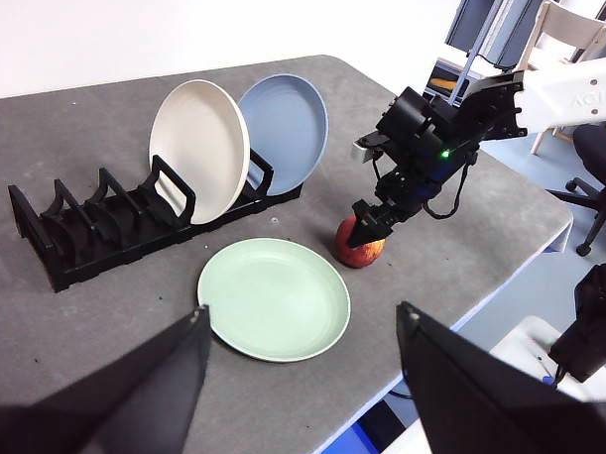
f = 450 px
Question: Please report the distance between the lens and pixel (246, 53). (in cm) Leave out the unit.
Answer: 109.3

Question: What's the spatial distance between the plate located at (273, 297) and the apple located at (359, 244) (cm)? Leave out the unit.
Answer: 14.5

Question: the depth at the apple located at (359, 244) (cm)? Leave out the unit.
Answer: 64.2

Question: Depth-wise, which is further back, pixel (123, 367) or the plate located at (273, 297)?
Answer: plate located at (273, 297)

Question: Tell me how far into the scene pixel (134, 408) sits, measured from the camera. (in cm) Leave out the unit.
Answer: 8.7

